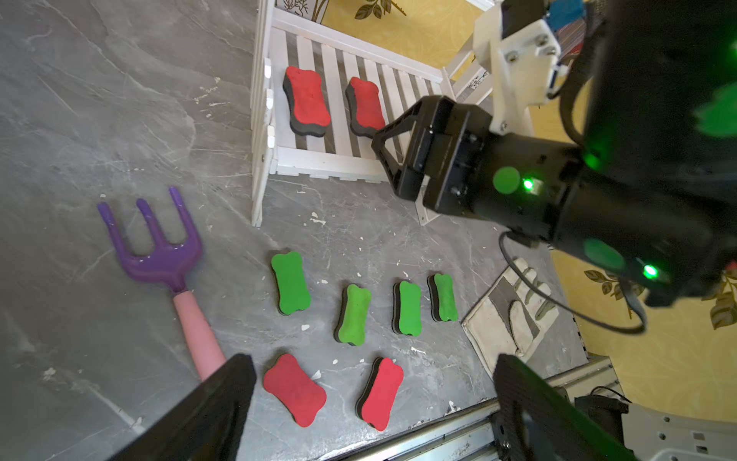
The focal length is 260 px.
Prompt: what depth is pixel (195, 173) at
Give it in centimeters.
Response: 33.5 centimeters.

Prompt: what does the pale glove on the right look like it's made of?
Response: It looks like it's made of fabric.

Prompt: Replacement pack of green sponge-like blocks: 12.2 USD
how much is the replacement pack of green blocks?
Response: 12.2 USD

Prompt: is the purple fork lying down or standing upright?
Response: It's lying flat on the grey surface.

Prompt: Which of pixel (329, 169) and pixel (188, 431) is at the greater distance from the camera?
Response: Pixel (329, 169).

Prompt: How far back from the lens is the table at pixel (79, 120)? Give it in centimeters.
Response: 29.8 centimeters.

Prompt: In terms of depth, which comes first from the camera: pixel (542, 65) or pixel (429, 283)?
Response: Pixel (542, 65).

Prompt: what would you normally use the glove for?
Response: It's worn to protect the hand while working.

